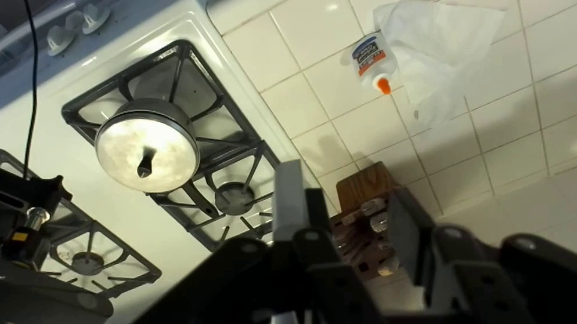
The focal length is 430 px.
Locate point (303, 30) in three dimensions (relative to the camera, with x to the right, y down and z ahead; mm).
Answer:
(22, -201, 651)

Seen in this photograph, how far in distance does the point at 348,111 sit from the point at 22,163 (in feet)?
1.95

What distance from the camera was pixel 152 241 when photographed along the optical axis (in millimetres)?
944

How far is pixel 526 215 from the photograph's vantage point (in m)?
0.87

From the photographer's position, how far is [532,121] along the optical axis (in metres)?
0.80

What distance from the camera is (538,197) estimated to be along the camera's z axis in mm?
882

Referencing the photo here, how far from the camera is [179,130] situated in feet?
2.12

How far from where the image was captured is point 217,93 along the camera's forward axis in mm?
708

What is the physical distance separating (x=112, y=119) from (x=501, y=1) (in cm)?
61.0

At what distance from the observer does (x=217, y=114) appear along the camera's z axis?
74.6 cm

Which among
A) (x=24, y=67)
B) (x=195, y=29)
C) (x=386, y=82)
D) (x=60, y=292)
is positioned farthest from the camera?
(x=24, y=67)

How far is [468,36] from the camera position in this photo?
2.221ft

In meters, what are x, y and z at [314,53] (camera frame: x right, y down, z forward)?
(0.042, -0.172, 0.677)

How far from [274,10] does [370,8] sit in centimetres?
14.2

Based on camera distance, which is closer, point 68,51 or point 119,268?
point 68,51

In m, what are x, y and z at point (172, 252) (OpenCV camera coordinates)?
(-0.266, 0.210, 0.972)

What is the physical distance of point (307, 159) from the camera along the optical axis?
820 millimetres

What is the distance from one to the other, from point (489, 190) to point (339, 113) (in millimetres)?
406

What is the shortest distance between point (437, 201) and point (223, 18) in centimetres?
59.5

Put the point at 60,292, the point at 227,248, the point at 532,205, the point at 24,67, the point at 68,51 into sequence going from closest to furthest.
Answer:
the point at 227,248
the point at 60,292
the point at 68,51
the point at 24,67
the point at 532,205

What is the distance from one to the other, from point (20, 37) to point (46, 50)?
0.484 feet

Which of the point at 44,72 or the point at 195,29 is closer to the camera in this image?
the point at 195,29

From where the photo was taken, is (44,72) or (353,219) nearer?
(353,219)
